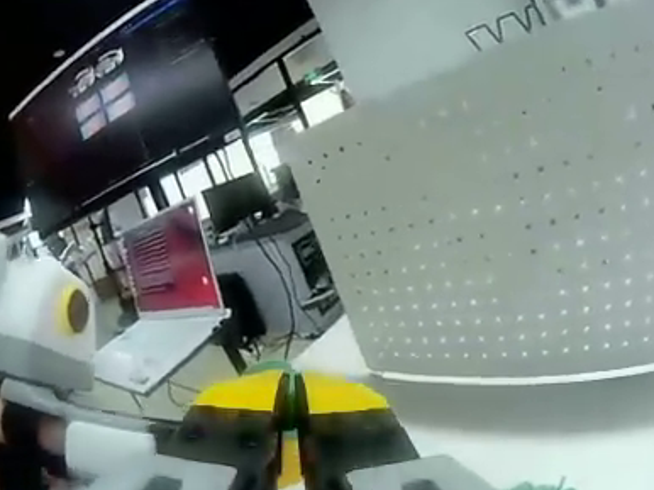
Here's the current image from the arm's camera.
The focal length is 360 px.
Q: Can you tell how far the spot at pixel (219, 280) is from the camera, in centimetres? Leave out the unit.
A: 264
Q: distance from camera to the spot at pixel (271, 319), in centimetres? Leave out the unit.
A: 276
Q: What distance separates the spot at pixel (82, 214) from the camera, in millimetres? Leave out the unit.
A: 659
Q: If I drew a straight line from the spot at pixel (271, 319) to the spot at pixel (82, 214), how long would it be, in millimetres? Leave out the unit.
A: 2197
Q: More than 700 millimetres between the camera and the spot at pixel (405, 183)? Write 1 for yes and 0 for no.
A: 0
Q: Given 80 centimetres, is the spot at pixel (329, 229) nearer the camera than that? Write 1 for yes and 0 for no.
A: 1
